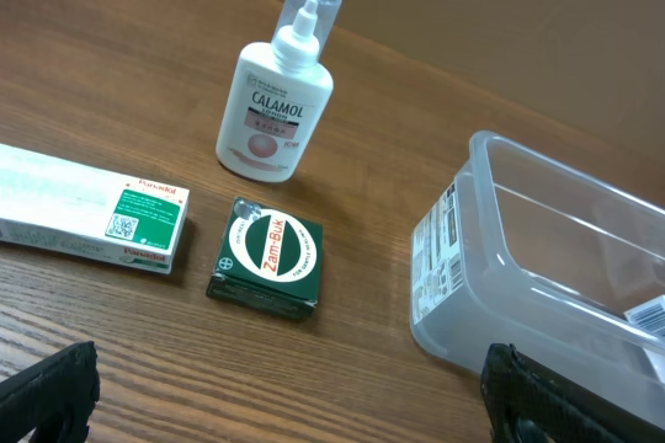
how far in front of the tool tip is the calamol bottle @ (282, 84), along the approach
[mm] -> 185 mm
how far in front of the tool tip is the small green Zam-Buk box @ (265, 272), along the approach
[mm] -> 121 mm
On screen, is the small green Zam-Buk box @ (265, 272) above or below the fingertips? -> above
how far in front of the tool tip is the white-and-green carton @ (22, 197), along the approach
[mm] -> 121 mm
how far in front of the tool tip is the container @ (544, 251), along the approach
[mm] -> 211 mm
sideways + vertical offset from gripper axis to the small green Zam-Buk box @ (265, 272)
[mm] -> 15 mm left / 54 mm down
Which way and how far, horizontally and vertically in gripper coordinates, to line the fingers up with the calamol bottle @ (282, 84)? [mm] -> 6 mm left / 41 mm up
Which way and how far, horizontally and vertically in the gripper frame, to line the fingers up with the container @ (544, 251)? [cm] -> 21 cm right / 9 cm down
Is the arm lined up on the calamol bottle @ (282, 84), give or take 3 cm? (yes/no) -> no
